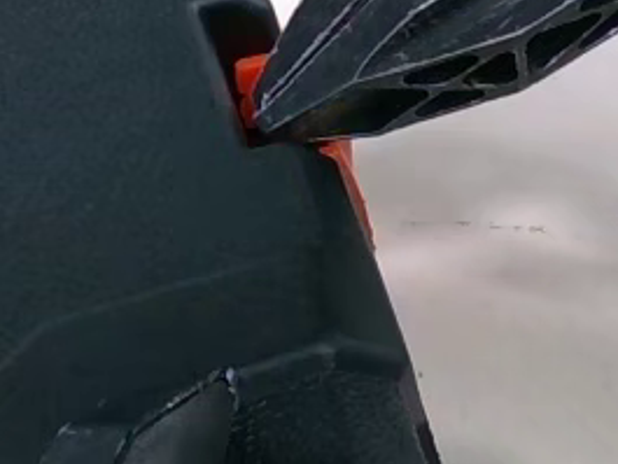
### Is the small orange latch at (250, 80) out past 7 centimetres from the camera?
Yes.

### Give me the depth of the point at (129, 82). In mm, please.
Around 140 millimetres.

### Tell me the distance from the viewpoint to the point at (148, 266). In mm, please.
Around 118 millimetres.

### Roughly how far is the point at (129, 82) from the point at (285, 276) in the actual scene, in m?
Around 0.042 metres.

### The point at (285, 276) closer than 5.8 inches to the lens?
Yes.

